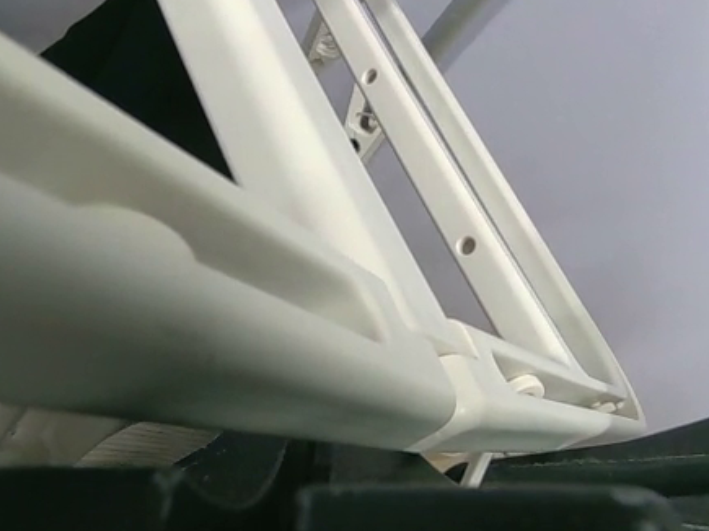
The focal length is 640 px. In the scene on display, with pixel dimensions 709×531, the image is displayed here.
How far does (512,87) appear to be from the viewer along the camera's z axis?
1.712 ft

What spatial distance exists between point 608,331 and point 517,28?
266mm

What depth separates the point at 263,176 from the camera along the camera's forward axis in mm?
96

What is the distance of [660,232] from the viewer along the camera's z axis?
20.01 inches

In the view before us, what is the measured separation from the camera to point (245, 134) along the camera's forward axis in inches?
3.91

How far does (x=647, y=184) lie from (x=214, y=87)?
1.545 feet

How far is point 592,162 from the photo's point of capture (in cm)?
51.4

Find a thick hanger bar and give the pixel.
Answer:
(160,311)

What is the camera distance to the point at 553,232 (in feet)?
1.794

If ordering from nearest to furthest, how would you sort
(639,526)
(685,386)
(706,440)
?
(639,526), (706,440), (685,386)

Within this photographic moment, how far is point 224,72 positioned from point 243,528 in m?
0.081

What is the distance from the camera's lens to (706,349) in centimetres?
52.0

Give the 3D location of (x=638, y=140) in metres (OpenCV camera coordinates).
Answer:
(0.219, -0.096, 0.493)

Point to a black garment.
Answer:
(134,51)

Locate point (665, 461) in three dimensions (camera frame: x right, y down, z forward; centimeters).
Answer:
(6.6, 4.2, 13.4)

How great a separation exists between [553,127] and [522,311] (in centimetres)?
38.3

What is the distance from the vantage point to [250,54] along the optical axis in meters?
0.105

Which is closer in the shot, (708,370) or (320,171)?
(320,171)

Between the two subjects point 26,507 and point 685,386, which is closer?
point 26,507
